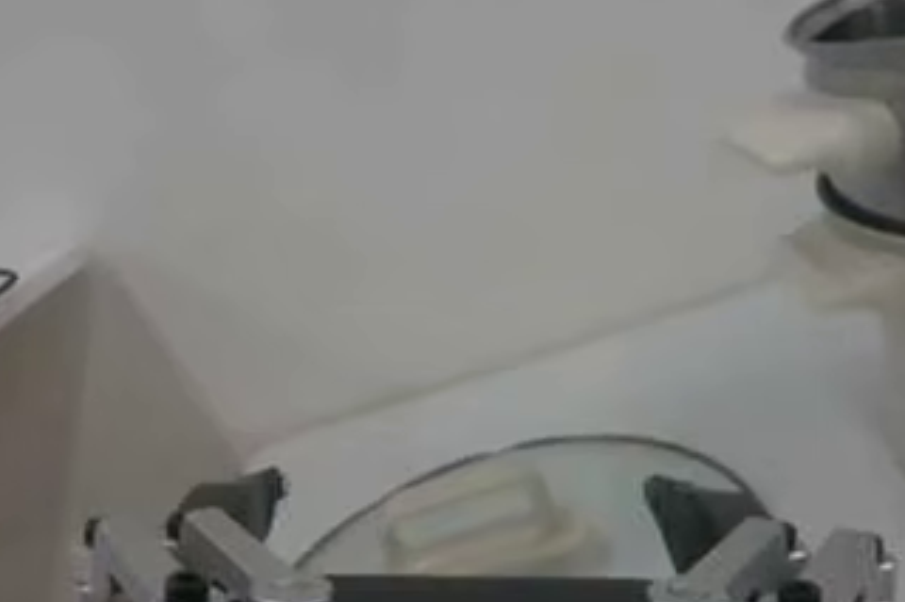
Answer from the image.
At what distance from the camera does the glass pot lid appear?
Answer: 44.6 cm or so.
